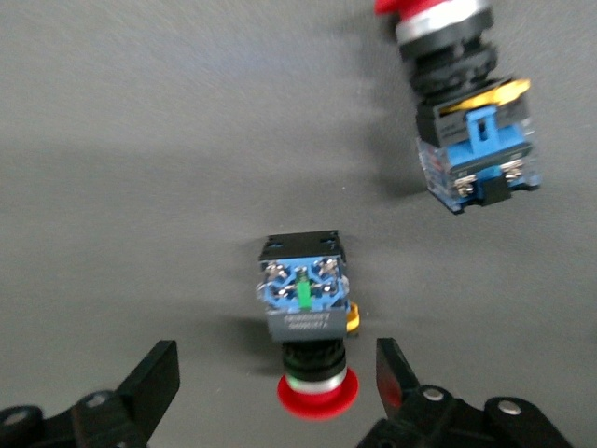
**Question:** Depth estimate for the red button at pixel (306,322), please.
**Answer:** Depth: 15.0 cm.

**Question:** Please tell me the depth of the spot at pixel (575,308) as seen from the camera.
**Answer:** It's 17.2 cm away.

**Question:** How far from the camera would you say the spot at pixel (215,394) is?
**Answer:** Depth: 20.1 cm.

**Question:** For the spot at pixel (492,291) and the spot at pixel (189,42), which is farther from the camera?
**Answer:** That would be the spot at pixel (492,291).

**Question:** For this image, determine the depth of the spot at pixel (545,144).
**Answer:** The spot at pixel (545,144) sits about 14.7 cm away.

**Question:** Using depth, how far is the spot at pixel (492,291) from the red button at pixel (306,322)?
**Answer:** Roughly 9.2 cm in a straight line.

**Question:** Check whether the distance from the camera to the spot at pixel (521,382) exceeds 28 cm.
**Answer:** No

